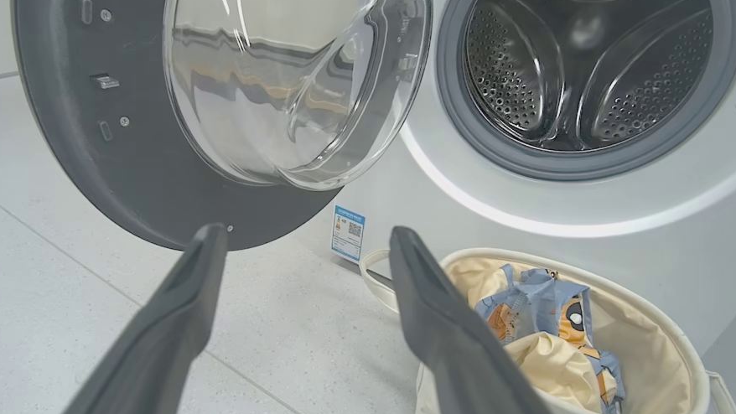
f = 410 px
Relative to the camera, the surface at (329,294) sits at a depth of 81.0 cm.
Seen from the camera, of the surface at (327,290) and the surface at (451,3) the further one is the surface at (327,290).
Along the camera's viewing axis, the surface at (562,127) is 58.3 cm out.
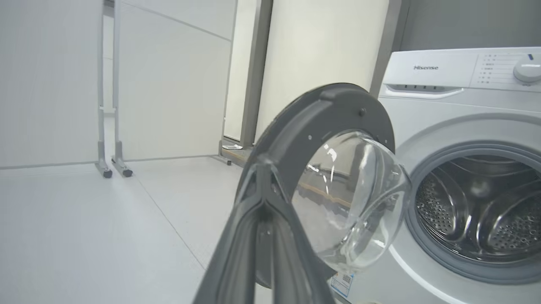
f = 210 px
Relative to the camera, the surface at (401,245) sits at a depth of 56.4 cm.
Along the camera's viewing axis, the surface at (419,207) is 54.3 cm out.
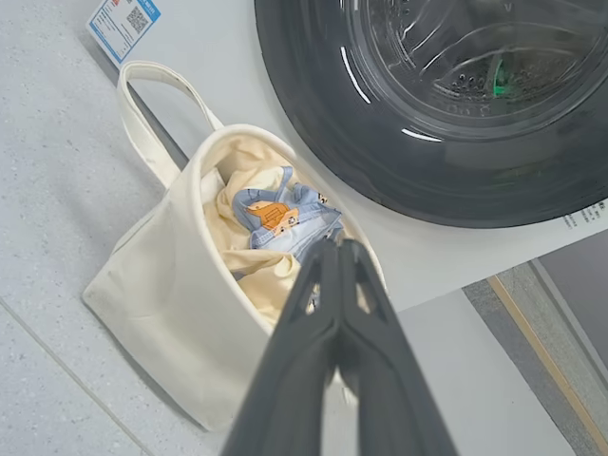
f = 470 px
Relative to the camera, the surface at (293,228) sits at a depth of 51.2 cm.
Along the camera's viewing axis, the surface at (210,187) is 56.4 cm out.
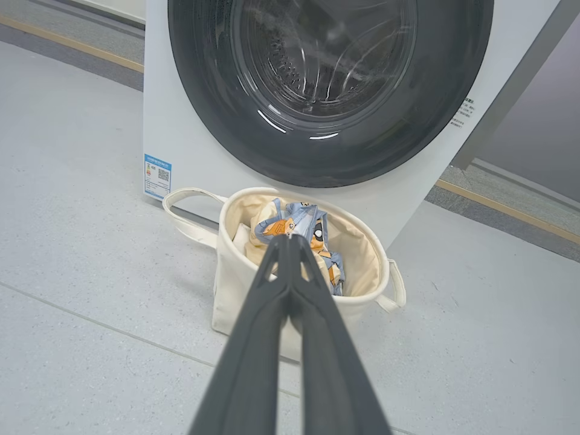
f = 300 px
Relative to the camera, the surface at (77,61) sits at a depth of 127.0 cm.
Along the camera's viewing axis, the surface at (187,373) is 49.6 cm out.
